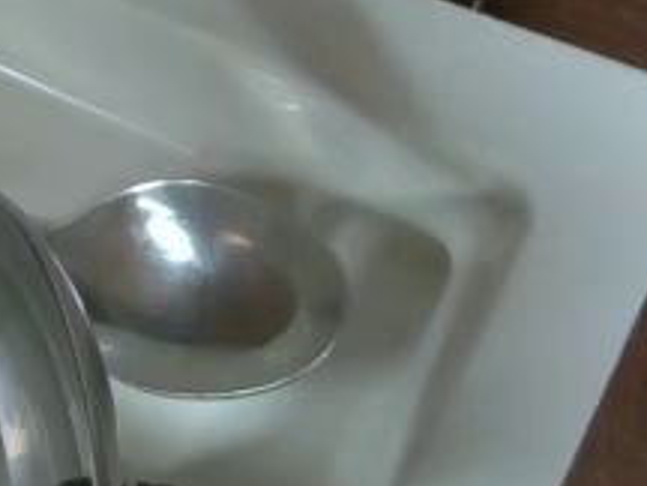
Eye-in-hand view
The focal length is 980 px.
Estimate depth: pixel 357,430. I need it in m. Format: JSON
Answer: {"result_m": 0.188}
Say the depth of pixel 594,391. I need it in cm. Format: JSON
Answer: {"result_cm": 14.0}
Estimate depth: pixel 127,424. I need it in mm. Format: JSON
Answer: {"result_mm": 191}
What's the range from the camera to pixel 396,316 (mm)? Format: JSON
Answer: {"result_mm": 191}
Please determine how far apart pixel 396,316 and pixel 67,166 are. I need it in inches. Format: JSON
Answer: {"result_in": 2.9}
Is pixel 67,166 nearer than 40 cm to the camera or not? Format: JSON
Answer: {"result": true}
